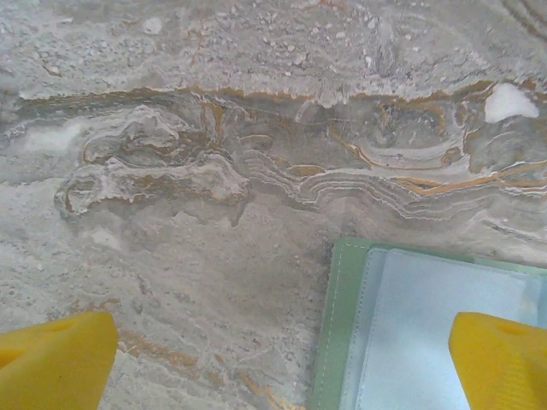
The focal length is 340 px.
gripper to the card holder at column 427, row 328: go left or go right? right
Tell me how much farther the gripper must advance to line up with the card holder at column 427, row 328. about 39 mm
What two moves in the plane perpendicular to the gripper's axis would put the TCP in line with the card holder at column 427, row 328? right: 63 mm, down: 38 mm
